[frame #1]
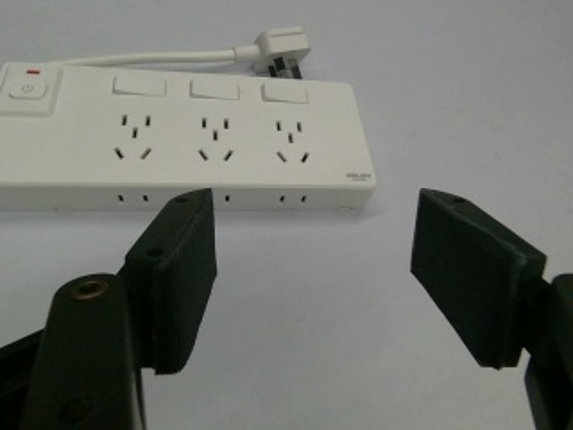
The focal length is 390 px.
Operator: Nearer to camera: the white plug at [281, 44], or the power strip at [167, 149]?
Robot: The power strip.
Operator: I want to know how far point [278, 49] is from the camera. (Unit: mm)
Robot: About 258 mm.
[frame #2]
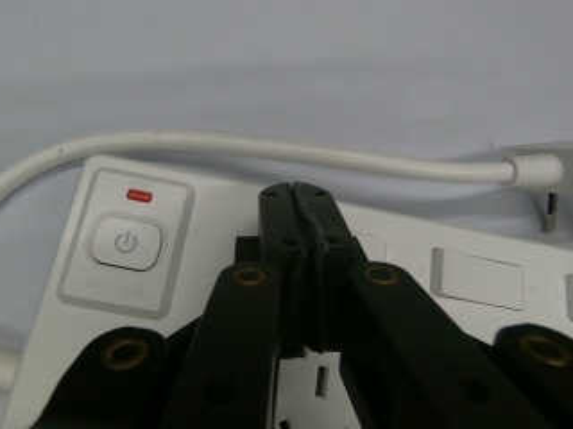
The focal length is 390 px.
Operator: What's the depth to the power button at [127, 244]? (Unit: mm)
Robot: About 102 mm.
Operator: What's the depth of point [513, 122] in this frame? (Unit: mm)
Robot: About 169 mm.
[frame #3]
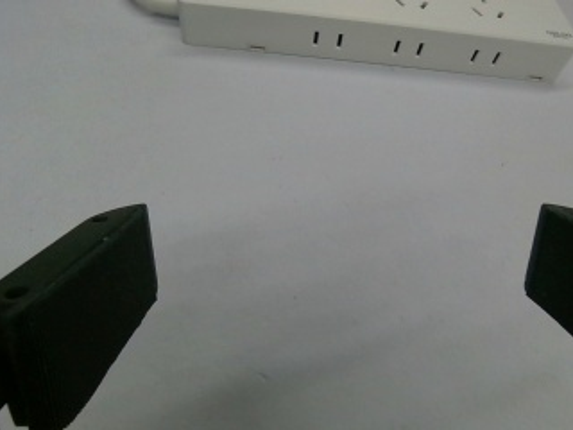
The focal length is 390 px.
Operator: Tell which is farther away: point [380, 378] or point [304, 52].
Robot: Point [304, 52].
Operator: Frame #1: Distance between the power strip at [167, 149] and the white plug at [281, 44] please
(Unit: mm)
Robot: About 111 mm.
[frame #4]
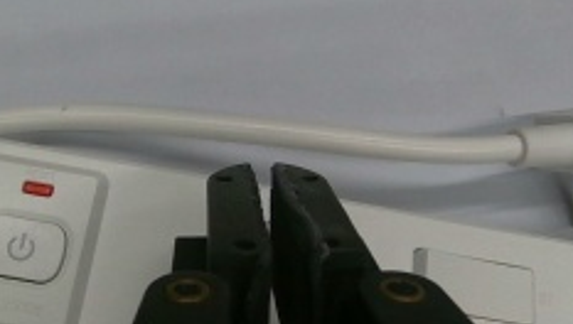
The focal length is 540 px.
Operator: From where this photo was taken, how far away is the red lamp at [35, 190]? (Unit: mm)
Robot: About 112 mm.
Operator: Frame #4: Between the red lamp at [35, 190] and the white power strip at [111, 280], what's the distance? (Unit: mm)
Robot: About 26 mm.
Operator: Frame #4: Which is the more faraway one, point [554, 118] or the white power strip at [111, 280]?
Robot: Point [554, 118].
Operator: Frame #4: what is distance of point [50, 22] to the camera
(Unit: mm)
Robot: About 157 mm.
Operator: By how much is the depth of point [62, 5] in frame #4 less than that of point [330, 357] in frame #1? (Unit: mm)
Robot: 36 mm.
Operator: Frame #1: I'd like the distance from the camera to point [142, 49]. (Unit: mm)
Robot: About 280 mm.
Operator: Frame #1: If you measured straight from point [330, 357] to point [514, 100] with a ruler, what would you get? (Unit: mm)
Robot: About 270 mm.
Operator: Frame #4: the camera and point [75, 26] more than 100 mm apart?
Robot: Yes.
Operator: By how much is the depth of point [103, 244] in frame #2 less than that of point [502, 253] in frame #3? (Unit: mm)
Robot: 52 mm.
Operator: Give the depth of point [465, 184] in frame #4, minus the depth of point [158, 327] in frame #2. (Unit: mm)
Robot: 66 mm.
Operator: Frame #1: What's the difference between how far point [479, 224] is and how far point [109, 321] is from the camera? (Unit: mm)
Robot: About 21 mm.
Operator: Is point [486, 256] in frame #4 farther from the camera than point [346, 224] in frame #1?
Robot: No.
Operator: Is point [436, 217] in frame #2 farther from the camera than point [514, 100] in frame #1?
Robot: No.
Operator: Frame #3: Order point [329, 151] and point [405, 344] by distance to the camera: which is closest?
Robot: Point [405, 344].
